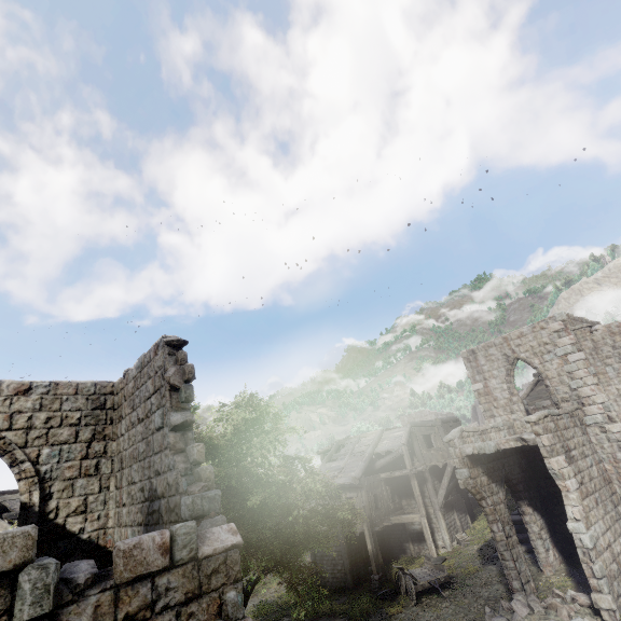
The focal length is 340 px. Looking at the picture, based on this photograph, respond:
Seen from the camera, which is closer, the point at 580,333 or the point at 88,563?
the point at 88,563

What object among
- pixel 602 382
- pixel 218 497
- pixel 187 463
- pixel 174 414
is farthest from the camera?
pixel 602 382

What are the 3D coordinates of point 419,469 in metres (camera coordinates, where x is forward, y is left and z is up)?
(23.88, -7.67, -11.22)

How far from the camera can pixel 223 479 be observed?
36.0ft

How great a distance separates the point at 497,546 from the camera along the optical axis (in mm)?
14152

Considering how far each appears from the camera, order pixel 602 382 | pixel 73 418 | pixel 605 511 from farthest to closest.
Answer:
1. pixel 602 382
2. pixel 605 511
3. pixel 73 418

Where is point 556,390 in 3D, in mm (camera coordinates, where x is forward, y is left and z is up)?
(17305, -12473, -4121)

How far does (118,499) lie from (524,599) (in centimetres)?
1483

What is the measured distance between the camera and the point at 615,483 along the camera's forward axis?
1512 cm

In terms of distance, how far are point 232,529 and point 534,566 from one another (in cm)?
1867

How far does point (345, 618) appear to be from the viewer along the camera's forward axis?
56.5 feet

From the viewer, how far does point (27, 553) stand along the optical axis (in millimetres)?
3586

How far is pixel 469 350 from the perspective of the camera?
836 inches

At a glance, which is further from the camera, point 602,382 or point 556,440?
point 602,382

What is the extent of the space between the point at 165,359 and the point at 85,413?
3819mm

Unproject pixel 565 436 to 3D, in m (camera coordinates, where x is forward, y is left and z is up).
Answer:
(14.50, -10.85, -5.39)

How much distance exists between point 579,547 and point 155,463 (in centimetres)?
1454

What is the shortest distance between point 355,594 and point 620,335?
775 inches

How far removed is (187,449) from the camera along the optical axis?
6.48 meters

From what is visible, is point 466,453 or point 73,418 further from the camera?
point 466,453

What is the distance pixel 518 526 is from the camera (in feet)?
63.7

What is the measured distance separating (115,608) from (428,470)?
2508 centimetres

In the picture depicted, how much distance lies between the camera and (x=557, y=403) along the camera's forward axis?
17.1m
